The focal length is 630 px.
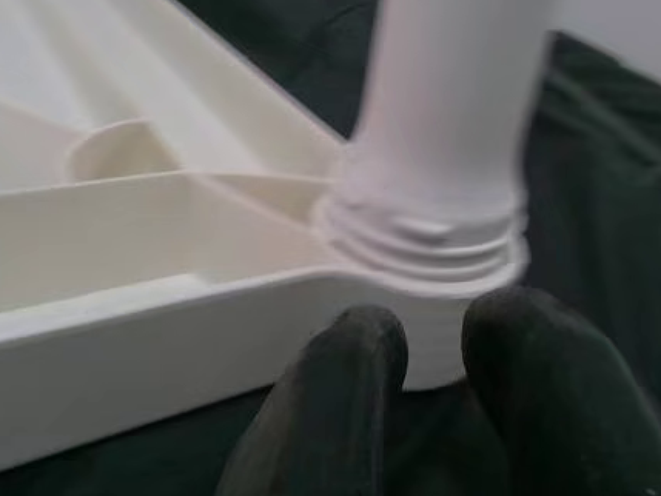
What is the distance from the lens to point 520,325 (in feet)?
0.260

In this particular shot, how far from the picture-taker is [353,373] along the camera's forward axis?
71 millimetres

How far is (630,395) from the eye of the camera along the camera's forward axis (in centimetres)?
6.3

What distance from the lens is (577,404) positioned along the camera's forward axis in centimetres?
6.3

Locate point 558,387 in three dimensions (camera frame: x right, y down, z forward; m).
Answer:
(0.025, 0.015, 0.066)

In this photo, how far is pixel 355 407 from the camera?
67 millimetres

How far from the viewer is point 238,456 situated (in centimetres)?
7.0

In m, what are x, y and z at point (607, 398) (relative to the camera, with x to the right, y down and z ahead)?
(0.029, 0.016, 0.063)

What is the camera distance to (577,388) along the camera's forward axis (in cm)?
6.5

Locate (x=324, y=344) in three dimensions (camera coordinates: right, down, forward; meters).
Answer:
(-0.001, 0.012, 0.077)

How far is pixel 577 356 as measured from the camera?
0.069 meters

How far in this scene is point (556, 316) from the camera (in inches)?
3.09
